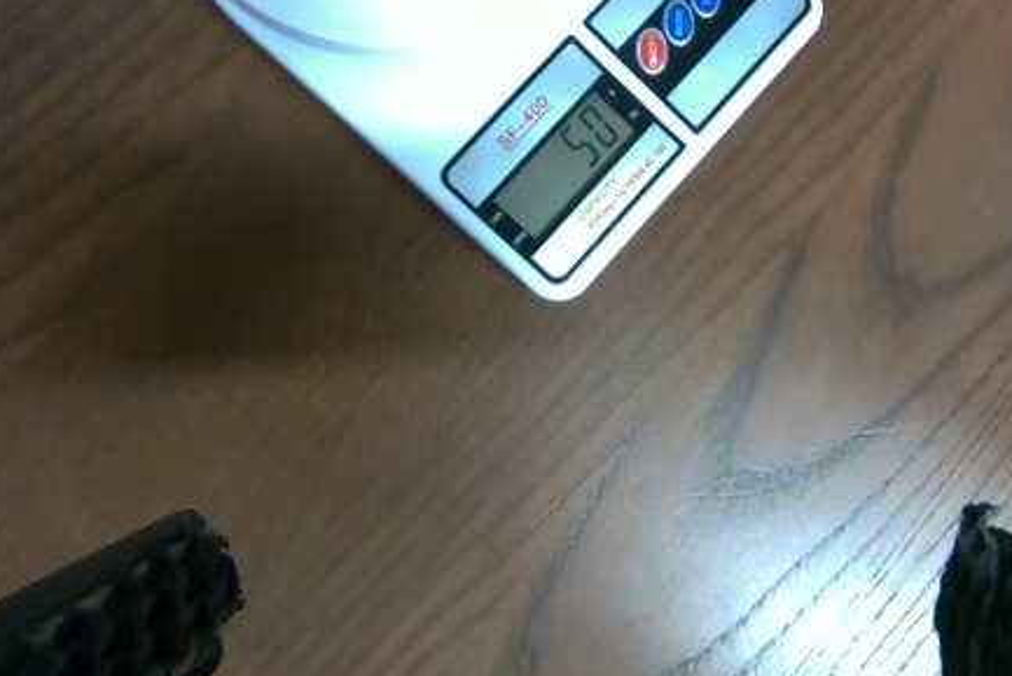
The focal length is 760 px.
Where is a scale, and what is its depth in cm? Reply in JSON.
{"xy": [543, 66], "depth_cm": 26.0}
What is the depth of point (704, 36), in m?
0.270
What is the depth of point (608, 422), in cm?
27.2
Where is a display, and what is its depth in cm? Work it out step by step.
Pixel: (573, 157)
Edge pixels: (514, 221), (614, 113)
Size in the image = sqrt((614 - 514)^2 + (221 - 113)^2) = 147 px
True size ≈ 5.1 cm
Depth = focal length * true size / size in the image = 760 * 5.1 / 147 = 26.4 cm
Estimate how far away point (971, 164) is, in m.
0.293
